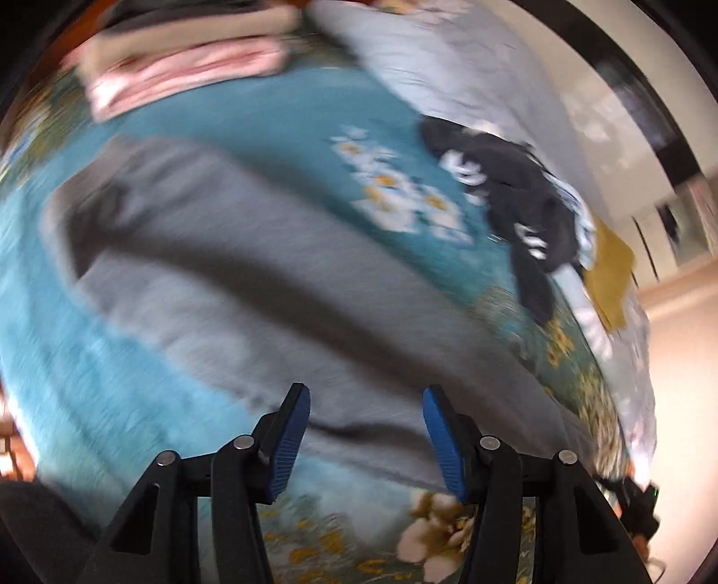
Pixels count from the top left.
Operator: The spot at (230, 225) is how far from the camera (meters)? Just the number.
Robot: 0.177
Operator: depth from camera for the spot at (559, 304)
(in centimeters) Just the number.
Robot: 41.9
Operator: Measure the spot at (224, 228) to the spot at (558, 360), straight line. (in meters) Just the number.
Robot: 0.483
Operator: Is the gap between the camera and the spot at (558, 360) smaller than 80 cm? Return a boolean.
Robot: true
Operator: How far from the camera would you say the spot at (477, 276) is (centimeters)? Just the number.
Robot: 33.2
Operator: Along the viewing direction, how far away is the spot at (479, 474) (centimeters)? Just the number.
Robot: 6.5
